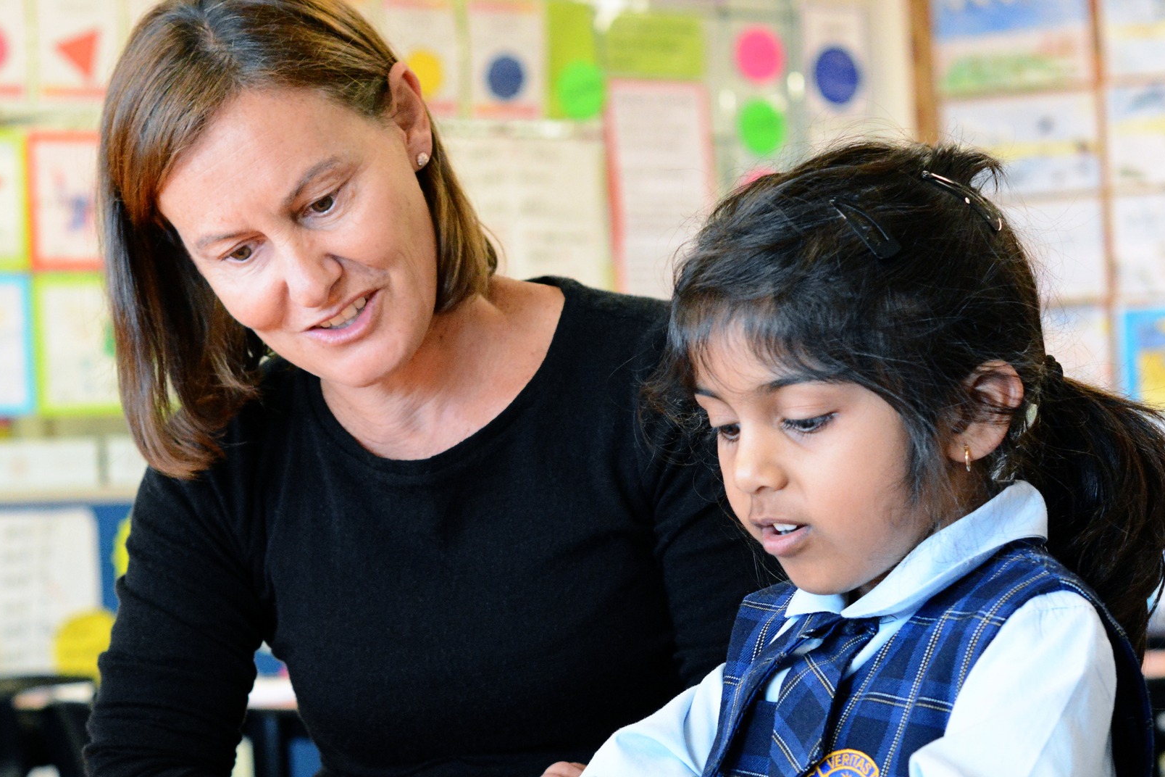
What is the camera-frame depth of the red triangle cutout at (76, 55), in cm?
356.4
